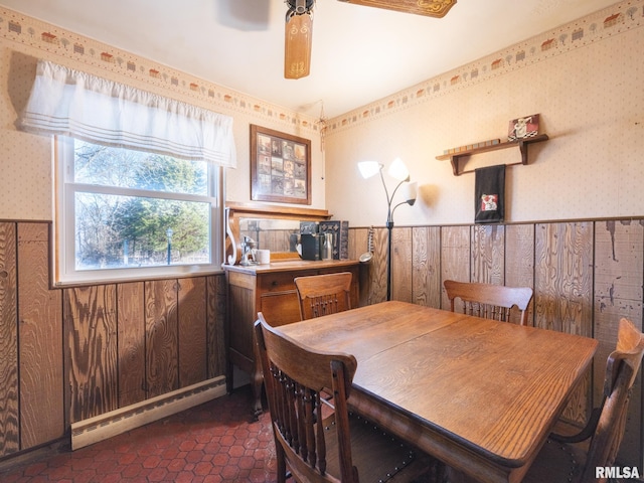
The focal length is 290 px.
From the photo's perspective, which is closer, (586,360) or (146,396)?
(586,360)

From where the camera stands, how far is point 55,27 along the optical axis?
5.51 ft

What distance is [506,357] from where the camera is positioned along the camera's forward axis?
3.47 feet

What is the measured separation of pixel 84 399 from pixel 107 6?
222 centimetres

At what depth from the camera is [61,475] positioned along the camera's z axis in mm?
1514

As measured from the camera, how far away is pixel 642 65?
1.46 meters

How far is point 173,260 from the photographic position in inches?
85.9

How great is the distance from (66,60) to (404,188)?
90.6 inches

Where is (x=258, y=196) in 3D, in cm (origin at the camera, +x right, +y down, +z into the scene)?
(-56, -39, 256)

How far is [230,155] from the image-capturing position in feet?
7.66

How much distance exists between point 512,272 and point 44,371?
9.29ft

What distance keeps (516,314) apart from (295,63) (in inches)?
77.3

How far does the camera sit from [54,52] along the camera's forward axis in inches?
66.3

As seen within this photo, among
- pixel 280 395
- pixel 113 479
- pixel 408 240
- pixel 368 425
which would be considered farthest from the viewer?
pixel 408 240

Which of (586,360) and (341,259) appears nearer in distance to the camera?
(586,360)

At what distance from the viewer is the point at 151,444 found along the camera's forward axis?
175 cm

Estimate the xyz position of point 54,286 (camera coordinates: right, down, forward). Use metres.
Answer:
(-1.53, 0.26, 1.68)

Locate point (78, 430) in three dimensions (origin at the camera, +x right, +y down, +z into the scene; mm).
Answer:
(-1424, 1106, 1722)

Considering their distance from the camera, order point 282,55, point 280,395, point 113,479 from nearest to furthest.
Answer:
point 280,395, point 113,479, point 282,55

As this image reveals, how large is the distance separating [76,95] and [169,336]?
1.60m

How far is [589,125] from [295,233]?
2132 mm

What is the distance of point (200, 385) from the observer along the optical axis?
7.24ft
